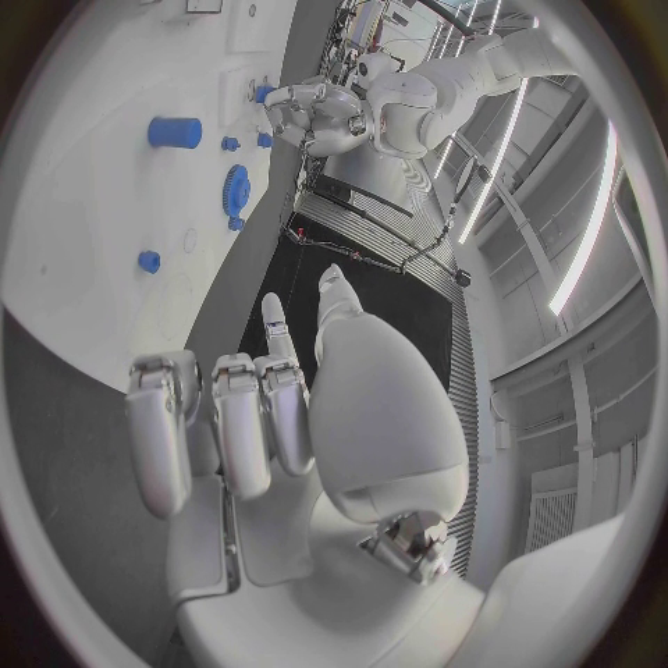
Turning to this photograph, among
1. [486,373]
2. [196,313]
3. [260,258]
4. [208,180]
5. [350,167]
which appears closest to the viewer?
[208,180]

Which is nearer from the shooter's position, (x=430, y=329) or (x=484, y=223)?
(x=430, y=329)

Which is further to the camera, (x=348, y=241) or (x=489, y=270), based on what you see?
(x=489, y=270)

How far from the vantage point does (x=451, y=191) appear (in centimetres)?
295.5

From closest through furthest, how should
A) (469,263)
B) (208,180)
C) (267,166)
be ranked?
(208,180) → (267,166) → (469,263)

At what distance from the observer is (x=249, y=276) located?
46.1cm

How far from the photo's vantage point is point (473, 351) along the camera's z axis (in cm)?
160.8

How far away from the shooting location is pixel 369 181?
0.620m

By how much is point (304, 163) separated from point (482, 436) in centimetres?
216.8

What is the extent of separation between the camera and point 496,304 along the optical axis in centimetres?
204.2

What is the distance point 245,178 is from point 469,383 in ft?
6.321

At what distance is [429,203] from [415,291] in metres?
1.969

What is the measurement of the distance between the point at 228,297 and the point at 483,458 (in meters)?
2.136

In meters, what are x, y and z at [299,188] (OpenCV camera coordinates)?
(-0.132, -0.547, 0.775)

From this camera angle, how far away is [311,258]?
1.038 meters

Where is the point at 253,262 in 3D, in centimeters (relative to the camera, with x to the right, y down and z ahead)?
(-19.6, -15.1, 46.0)

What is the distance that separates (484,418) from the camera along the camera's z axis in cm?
138.5

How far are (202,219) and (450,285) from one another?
6.963 feet

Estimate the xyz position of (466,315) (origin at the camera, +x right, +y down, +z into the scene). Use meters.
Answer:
(1.486, -0.158, 1.676)

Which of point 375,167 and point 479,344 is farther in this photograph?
point 479,344

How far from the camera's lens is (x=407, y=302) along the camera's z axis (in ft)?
3.934

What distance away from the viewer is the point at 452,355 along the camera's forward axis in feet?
4.696

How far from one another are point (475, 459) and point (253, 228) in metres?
1.982
